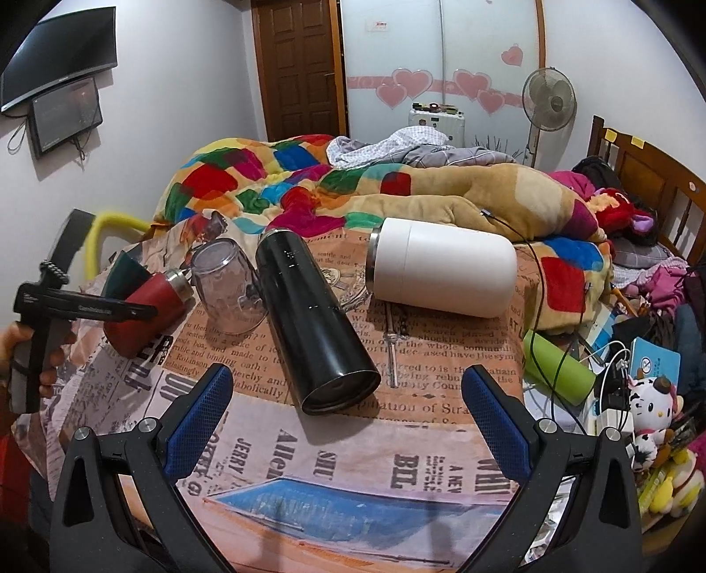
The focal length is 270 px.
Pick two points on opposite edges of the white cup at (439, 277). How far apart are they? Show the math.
Actual size ≈ 8.0 cm
Edge pixels: (434, 310), (448, 225)
Size in the image = √((448 - 434)² + (310 - 225)²) = 86 px
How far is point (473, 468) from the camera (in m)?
0.161
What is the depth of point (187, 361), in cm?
25.5
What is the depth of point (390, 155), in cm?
71.8
